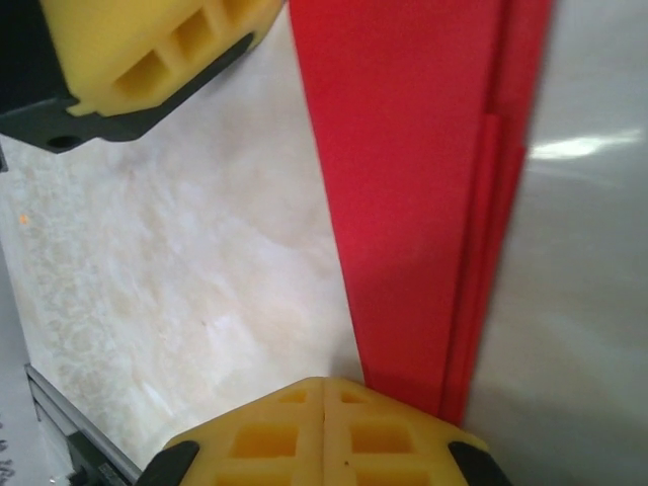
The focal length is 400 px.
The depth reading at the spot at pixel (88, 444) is 267 mm.
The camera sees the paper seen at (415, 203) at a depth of 65 mm.
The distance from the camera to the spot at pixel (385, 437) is 71 mm.
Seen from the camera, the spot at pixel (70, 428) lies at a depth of 329 mm.
